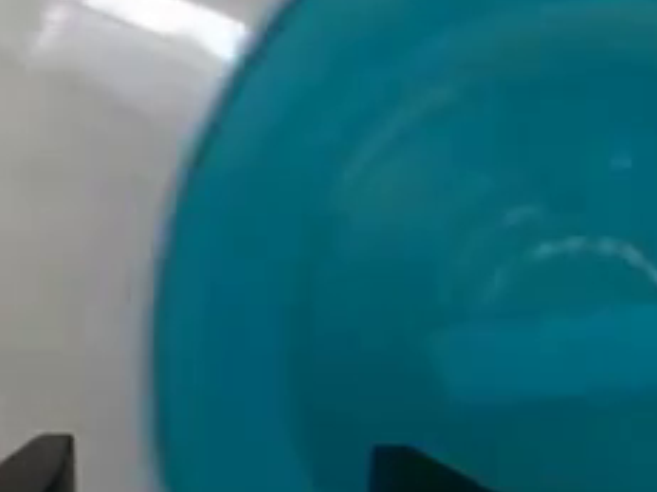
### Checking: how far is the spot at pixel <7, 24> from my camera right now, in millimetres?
134

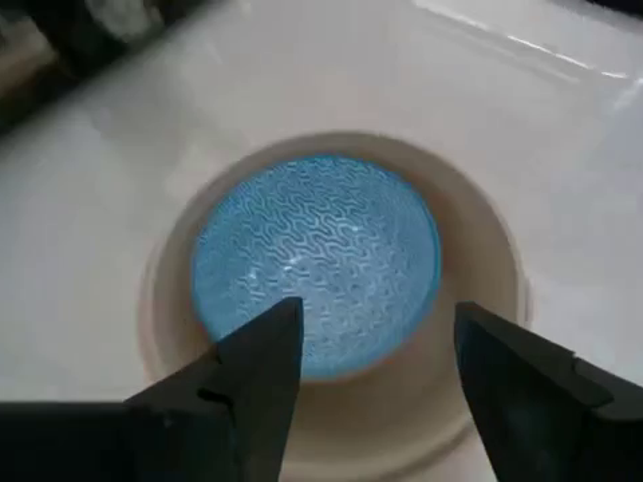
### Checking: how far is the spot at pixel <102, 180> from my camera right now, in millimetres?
400

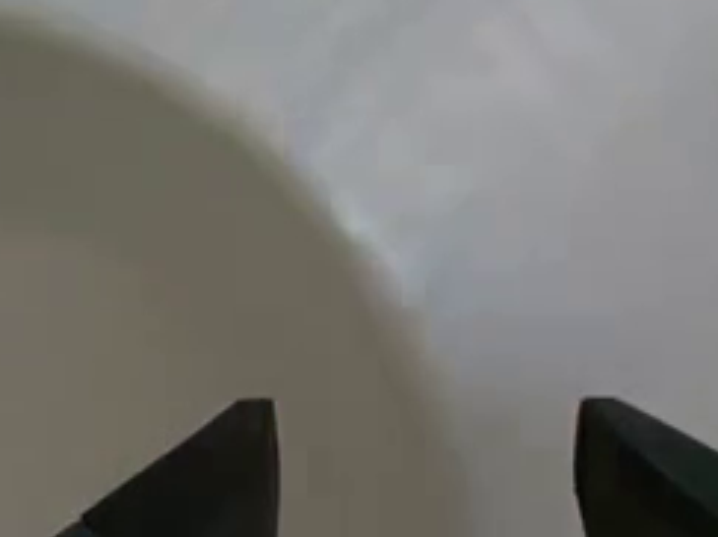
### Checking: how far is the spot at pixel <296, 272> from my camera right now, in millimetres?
195

